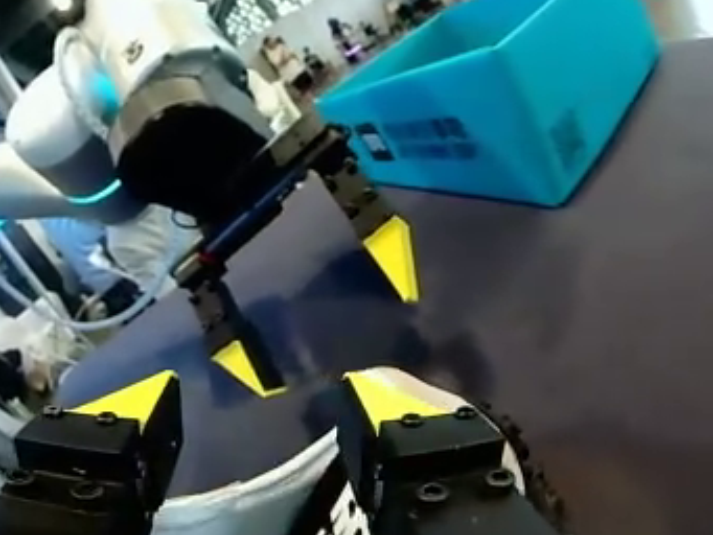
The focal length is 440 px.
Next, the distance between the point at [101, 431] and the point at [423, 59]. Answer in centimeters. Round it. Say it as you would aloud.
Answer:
sixty-nine centimetres
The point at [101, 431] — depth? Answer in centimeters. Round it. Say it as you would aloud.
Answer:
seven centimetres
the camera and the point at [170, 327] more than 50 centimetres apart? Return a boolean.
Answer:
true
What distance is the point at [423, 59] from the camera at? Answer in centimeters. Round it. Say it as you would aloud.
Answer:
sixty-four centimetres
